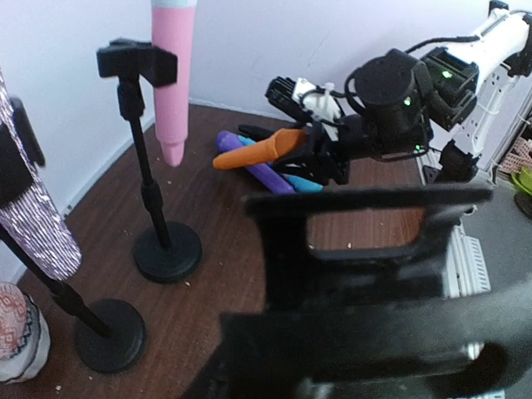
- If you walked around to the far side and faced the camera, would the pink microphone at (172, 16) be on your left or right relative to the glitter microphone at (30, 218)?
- left
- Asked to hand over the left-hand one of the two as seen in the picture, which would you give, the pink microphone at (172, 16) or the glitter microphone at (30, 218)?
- the glitter microphone
